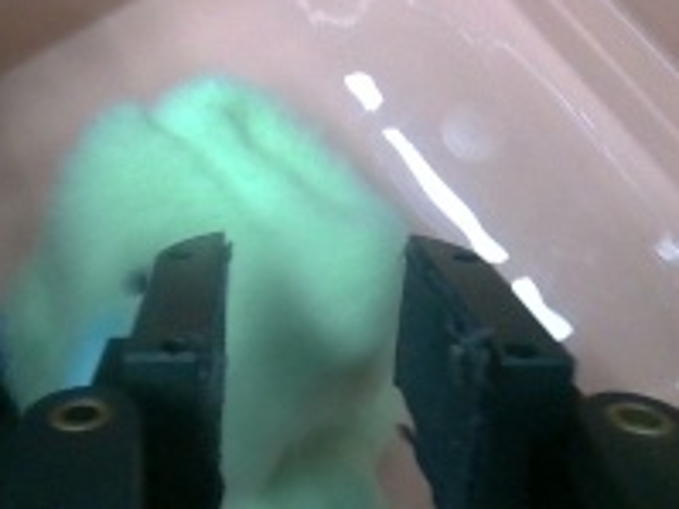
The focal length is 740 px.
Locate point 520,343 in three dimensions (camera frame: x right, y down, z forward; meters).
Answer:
(0.017, 0.009, 0.076)

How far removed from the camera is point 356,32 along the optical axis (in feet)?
0.656

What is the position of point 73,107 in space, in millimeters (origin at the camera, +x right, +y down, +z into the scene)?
(-72, -40, 193)

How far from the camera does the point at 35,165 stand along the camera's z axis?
187 millimetres

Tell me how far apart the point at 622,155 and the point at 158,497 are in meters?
0.154

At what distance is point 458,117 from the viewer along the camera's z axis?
0.630 ft

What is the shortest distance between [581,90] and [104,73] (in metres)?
0.124

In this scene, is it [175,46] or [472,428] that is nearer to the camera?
[472,428]

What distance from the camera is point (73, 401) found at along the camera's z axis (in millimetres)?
66

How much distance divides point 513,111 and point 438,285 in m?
0.115

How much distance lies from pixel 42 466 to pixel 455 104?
0.511 feet

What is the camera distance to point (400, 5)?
20.3 cm

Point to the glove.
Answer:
(237, 234)

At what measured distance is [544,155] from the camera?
189 mm

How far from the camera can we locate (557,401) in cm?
7.4

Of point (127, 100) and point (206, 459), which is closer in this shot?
point (206, 459)

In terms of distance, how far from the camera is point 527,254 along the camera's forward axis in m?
0.181
